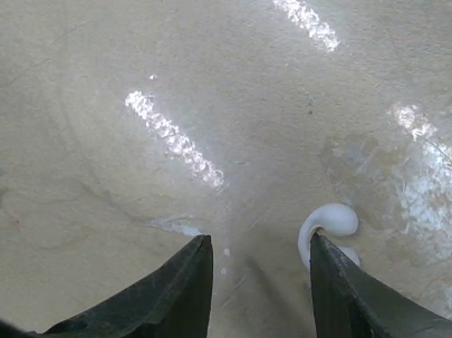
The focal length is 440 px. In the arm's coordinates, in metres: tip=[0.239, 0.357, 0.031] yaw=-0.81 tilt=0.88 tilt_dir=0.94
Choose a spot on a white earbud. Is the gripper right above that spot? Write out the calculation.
White earbud: pixel (336, 219)
Going straight down, the gripper lands at: (272, 237)
Offset right in the picture ≈ 0.025 m
Offset up in the picture ≈ 0.008 m
Picture right, in the arm's axes = (cos(yaw), sin(yaw)) = (cos(-0.81), sin(-0.81)) = (0.689, -0.724)
Picture up, in the arm's axes = (-sin(yaw), cos(yaw)) = (0.724, 0.689)
Move = offset right × picture right + offset up × picture up = 0.025 × (0.689, -0.724) + 0.008 × (0.724, 0.689) = (0.023, -0.013) m
Target = tip + move = (0.239, 0.357) + (0.023, -0.013) = (0.262, 0.344) m
Length of the move = √(0.023² + (-0.013)²) = 0.026 m
Lined up (within 0.02 m)? 0.026 ≥ 0.02, so no
